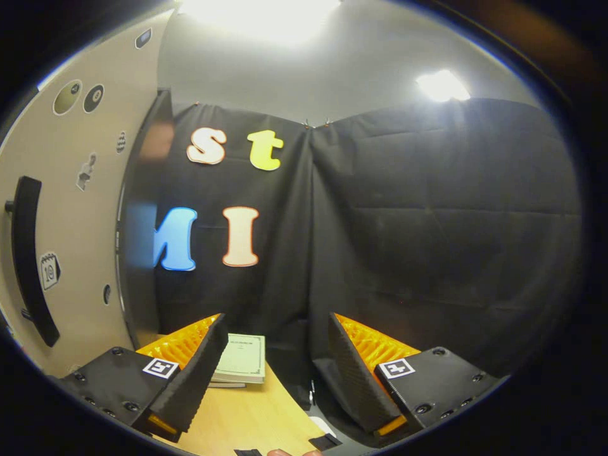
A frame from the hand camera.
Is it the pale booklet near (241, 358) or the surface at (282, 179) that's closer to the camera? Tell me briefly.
The pale booklet near (241, 358), it seems.
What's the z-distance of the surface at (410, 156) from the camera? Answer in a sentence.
Its depth is about 26.7 inches.
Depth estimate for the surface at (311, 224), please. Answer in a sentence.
I'd say 37.2 inches.
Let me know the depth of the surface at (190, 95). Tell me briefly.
Estimated at 29.8 inches.
